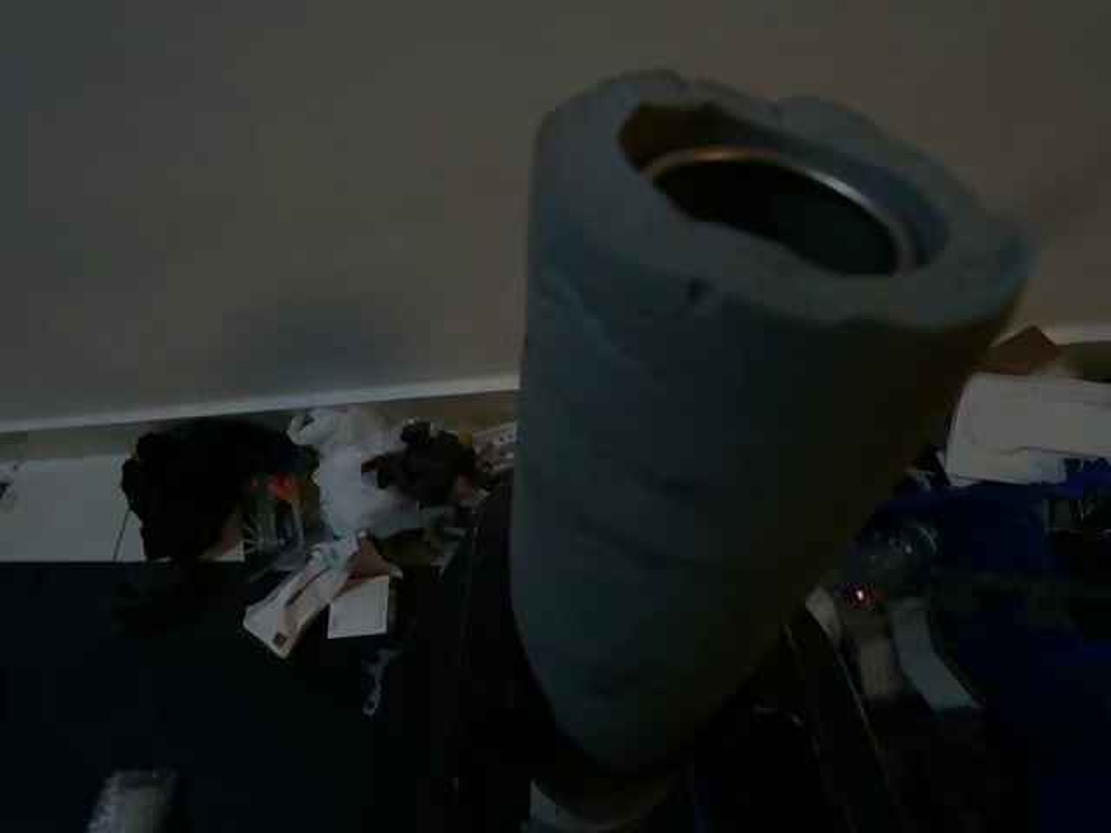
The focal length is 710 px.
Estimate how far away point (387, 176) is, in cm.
47.1
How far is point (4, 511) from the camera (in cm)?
85.6
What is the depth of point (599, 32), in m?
0.38
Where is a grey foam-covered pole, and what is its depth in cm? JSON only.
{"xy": [764, 398], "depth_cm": 4.8}
